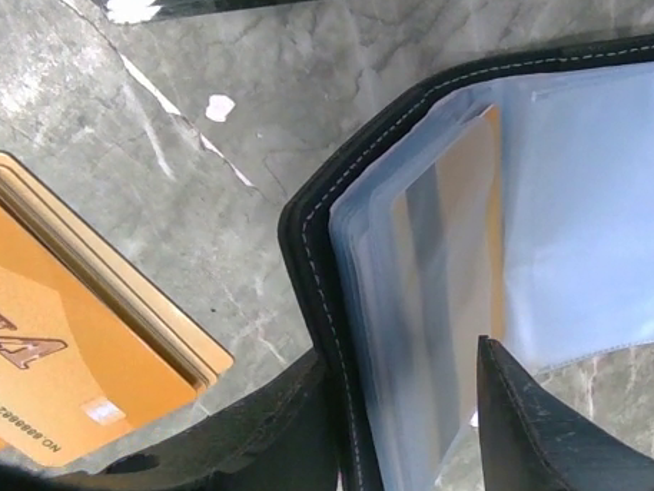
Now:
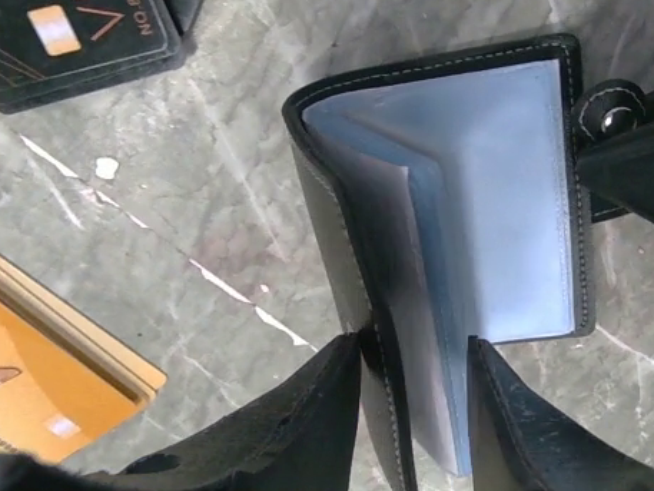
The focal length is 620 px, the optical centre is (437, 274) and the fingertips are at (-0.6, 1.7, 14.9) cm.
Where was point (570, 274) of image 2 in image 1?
out of view
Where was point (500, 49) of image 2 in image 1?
out of view
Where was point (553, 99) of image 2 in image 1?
out of view
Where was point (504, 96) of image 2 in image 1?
out of view
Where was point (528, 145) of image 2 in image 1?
out of view
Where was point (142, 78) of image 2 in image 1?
[294, 1]
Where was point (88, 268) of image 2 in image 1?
[168, 227]
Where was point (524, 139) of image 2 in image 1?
out of view
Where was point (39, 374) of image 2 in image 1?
[88, 349]
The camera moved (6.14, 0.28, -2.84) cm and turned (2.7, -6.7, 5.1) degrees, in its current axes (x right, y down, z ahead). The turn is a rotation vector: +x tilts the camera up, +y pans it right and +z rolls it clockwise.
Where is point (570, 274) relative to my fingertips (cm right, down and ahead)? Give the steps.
Match in image 1: out of view, so can't triangulate
Depth by eye: about 21.0 cm
Right of the camera = (x - centre x) * depth / focal length = (570 - 437) * 21.0 / 620 = 4.5 cm
Down from the camera = (y - centre y) * depth / focal length = (274 - 274) * 21.0 / 620 = 0.0 cm
Offset = (right, down, depth) - fingertips = (4.5, 0.0, 21.0) - (-0.6, 1.7, 14.9) = (5.1, -1.7, 6.1) cm
If I closed now, would that point be between the fingertips? no
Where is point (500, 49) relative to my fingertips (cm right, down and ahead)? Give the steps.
Match in image 1: out of view, so can't triangulate
Depth by eye: about 17.7 cm
Right of the camera = (x - centre x) * depth / focal length = (500 - 437) * 17.7 / 620 = 1.8 cm
Down from the camera = (y - centre y) * depth / focal length = (49 - 274) * 17.7 / 620 = -6.4 cm
Offset = (right, down, depth) - fingertips = (1.8, -6.4, 17.7) - (-0.6, 1.7, 14.9) = (2.4, -8.1, 2.8) cm
If I closed now, would that point be between the fingertips? no
